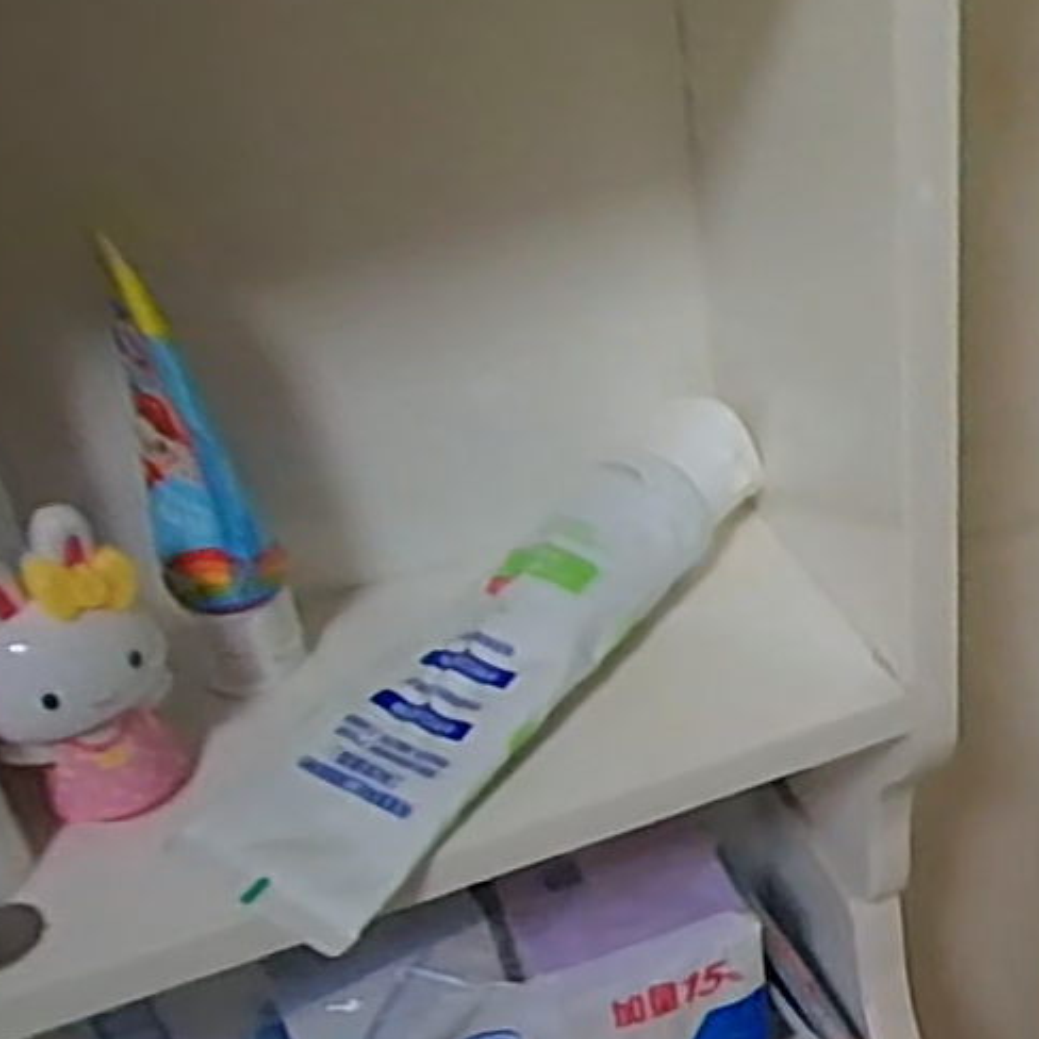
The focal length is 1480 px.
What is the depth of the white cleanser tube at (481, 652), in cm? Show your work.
Edge pixels: (241, 904), (736, 412)
True span ≈ 16.1 cm
Span in the image = √((736 − 241)² + (904 − 412)²) = 698 px
Depth = focal length × true span ÷ span in the image = 1480 × 16.1 ÷ 698 = 34.1 cm
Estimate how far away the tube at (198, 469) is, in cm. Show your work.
Edge pixels: (97, 245), (301, 663)
True span ≈ 10.1 cm
Span in the image = √((301 − 97)² + (663 − 245)²) = 465 px
Depth = focal length × true span ÷ span in the image = 1480 × 10.1 ÷ 465 = 32.1 cm
